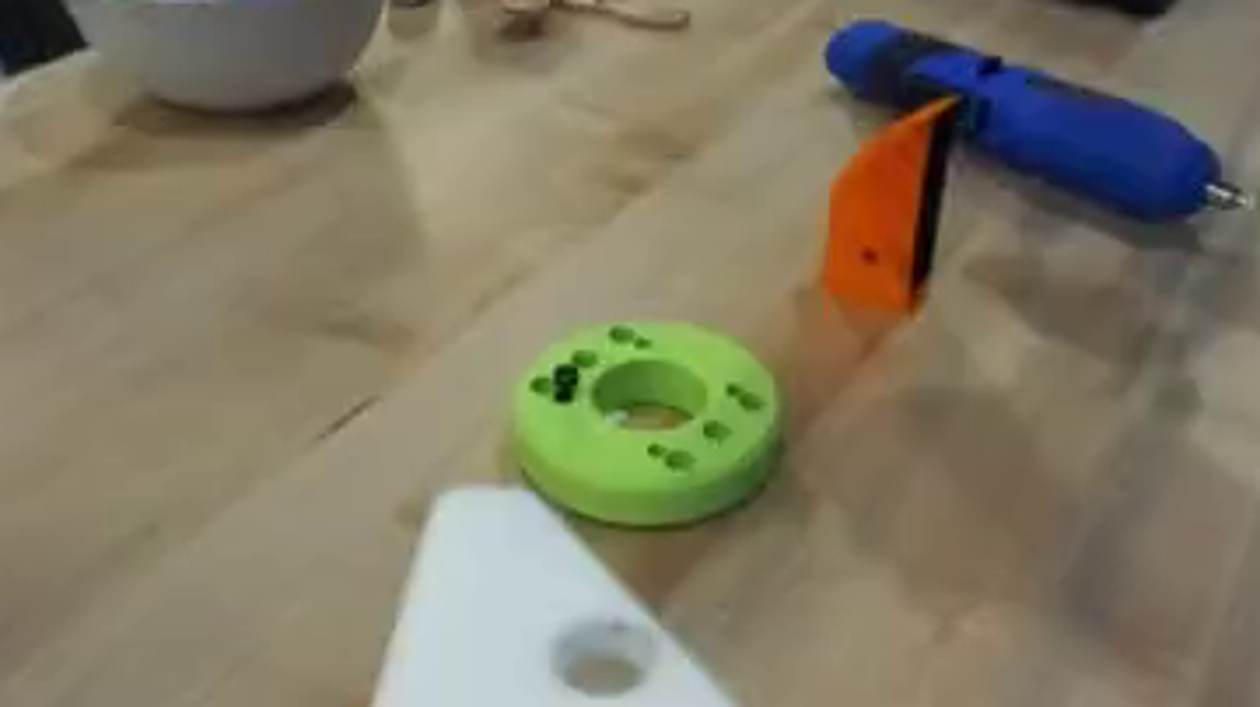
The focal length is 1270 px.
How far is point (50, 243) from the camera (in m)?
0.51
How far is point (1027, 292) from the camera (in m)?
0.52
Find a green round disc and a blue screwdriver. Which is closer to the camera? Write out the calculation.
Green round disc: at (645, 411), depth ≈ 44.1 cm
Blue screwdriver: at (1065, 131), depth ≈ 56.9 cm
Compare the depths: 44.1 < 56.9
Answer: green round disc
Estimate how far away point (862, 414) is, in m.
0.45
